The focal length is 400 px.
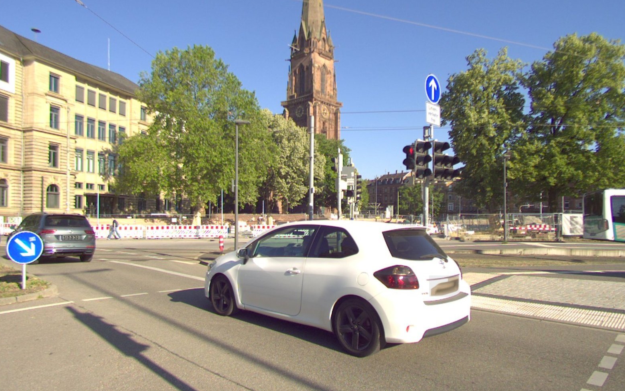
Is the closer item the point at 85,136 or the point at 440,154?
the point at 440,154

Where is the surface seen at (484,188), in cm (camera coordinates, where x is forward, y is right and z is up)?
(4655, 1972, 71)

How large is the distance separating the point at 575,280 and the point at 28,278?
12.4 metres

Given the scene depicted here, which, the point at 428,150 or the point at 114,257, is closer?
the point at 428,150

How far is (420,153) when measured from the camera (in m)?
8.40

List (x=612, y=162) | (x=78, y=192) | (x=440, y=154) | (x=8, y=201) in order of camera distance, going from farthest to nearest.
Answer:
(x=78, y=192), (x=8, y=201), (x=612, y=162), (x=440, y=154)

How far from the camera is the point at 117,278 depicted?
9.64m

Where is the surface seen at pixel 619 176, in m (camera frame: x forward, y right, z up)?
(38.34, 28.79, 1.71)

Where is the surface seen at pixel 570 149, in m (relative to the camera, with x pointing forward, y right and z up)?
(42.65, 26.99, 4.60)

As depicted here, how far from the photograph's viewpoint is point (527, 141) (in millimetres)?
45633

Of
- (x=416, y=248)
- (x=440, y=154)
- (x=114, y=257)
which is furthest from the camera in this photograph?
(x=114, y=257)

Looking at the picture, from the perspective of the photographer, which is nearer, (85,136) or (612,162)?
(612,162)

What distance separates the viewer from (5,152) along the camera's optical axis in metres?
44.0

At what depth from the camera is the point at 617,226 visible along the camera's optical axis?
22.6m

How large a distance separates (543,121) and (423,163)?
46.8 m

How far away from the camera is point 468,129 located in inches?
1799

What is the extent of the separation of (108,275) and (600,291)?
444 inches

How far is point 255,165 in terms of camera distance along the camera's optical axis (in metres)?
46.2

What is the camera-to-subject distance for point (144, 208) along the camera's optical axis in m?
61.9

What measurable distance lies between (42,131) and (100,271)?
44102mm

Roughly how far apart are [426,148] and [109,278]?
802 cm

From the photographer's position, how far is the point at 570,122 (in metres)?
41.0

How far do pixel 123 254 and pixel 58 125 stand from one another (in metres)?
39.9
